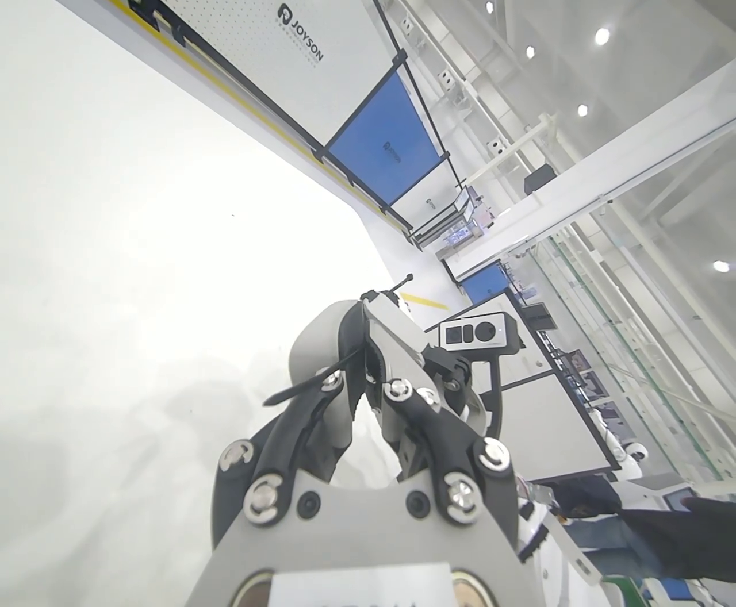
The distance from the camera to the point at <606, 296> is 3.85 meters.
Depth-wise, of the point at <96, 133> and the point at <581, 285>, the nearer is the point at <96, 133>.
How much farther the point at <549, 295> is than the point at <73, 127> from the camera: 4.04 meters.
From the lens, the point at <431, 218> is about 3.76 meters away.
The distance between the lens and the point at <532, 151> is 3.64 meters.
